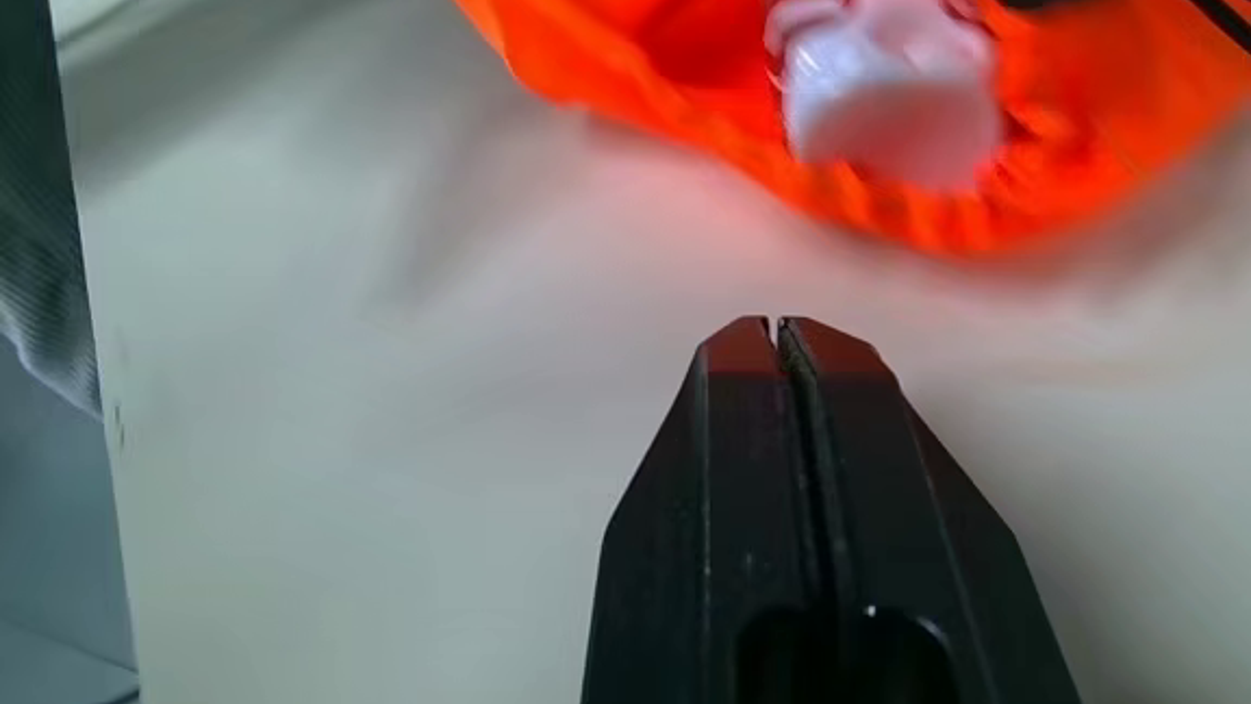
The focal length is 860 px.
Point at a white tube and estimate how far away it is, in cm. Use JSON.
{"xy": [878, 59], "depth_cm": 11.3}
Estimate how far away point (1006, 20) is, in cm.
11.0
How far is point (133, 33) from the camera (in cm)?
24.3
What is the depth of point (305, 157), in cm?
18.8
